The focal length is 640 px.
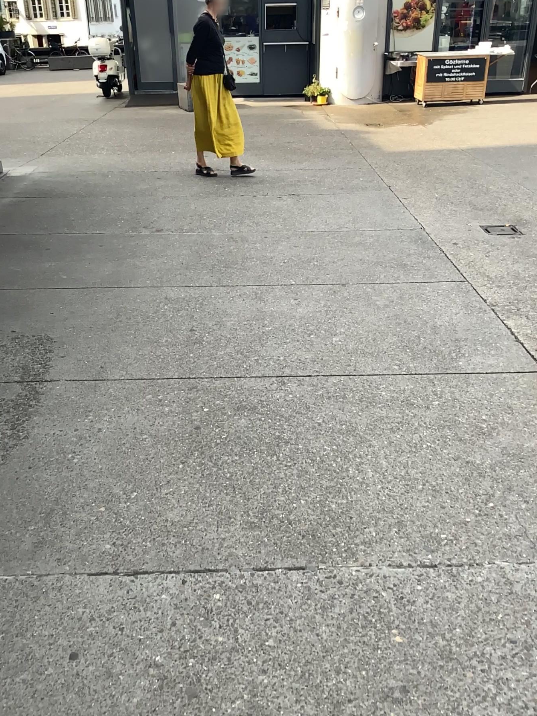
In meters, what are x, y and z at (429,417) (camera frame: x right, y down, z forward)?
(0.63, 0.23, 2.53)

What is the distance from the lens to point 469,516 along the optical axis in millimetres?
2018

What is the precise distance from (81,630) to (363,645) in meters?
0.72

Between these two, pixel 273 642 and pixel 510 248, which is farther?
pixel 510 248

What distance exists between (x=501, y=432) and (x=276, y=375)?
0.97m

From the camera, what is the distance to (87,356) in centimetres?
303

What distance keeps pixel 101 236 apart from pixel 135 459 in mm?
2801

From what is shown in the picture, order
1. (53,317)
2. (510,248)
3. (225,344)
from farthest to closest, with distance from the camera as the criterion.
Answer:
(510,248) → (53,317) → (225,344)

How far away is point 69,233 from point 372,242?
7.40ft

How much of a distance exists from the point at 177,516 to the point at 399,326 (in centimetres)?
169

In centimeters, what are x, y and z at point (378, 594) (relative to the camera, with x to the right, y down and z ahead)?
(30, 64, 176)

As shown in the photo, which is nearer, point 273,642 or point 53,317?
point 273,642

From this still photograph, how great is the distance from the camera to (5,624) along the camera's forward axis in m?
1.68

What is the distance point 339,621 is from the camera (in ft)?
5.50

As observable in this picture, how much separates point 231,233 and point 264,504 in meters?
3.00

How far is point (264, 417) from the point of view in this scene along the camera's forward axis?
2.55 metres

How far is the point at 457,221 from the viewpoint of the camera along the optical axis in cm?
497

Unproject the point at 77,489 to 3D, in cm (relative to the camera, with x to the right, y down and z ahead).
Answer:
(-64, 44, 216)

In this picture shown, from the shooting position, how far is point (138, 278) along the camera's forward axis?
393 centimetres

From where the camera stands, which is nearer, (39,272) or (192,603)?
(192,603)

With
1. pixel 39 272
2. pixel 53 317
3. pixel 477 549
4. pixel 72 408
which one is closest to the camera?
pixel 477 549

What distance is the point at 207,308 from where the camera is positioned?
352 centimetres

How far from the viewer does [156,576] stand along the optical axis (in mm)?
1818
